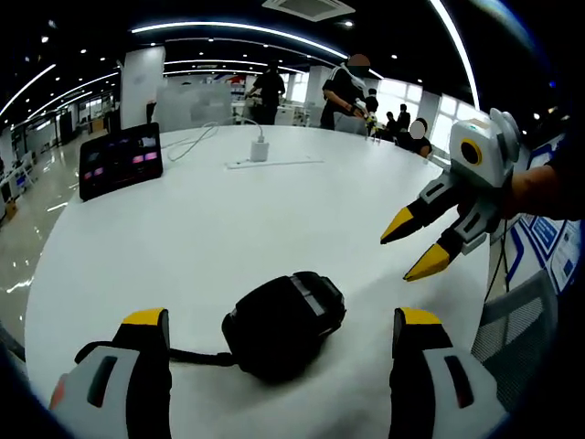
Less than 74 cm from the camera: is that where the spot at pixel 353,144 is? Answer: No
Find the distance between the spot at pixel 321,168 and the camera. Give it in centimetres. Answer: About 53.3 cm
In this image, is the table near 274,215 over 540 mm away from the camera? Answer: No
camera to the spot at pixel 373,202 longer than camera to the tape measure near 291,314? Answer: Yes
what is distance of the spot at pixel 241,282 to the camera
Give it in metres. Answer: About 0.202 m
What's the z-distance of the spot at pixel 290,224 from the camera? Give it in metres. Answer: About 0.301 m
